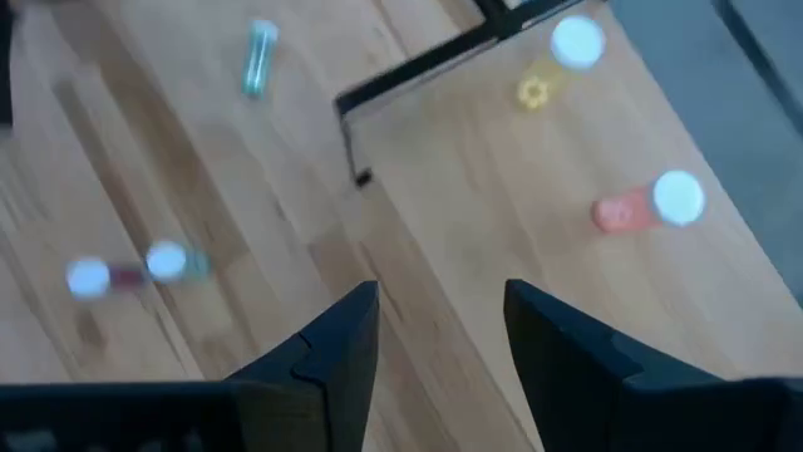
<question>Relative to the gripper, is the yellow bottle on the left? True or false?</question>
<answer>false</answer>
<question>Would moving the gripper 0.12 metres in its pointing direction leave it still before the cap at column 88, row 270? True or false?</question>
<answer>true</answer>
<question>Along the gripper's pointing direction, would the yellow bottle lie beyond a 0.2 metres advance? True or false?</question>
<answer>false</answer>
<question>Q: lateral offset of the cap at column 88, row 270 from the end effector's fingertips.</question>
<answer>0.25 metres to the left</answer>
